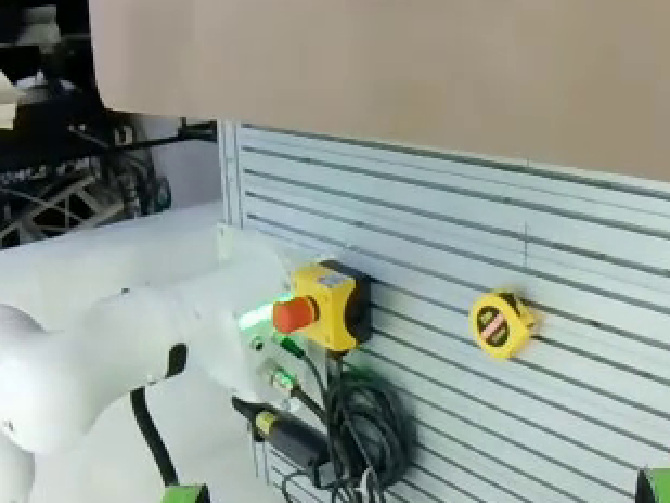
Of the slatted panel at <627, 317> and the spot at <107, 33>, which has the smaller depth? slatted panel at <627, 317>
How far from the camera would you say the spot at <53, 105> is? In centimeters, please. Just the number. 276
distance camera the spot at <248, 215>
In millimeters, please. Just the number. 1043
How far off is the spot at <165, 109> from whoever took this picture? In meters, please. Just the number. 0.86
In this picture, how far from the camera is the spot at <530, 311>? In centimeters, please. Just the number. 69
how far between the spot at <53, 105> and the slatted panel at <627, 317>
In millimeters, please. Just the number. 2578
